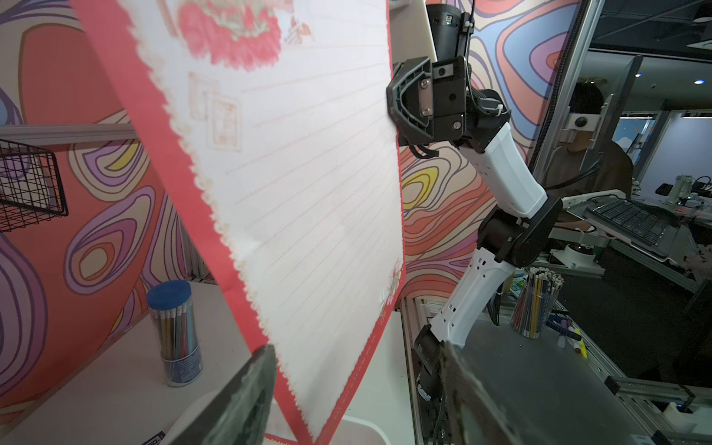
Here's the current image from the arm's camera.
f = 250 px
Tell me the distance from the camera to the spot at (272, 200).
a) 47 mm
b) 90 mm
b)
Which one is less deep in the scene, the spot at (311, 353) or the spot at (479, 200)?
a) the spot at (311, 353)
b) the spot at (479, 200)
a)
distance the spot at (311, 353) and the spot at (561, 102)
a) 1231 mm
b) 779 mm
b)
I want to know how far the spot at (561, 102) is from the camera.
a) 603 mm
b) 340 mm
a)
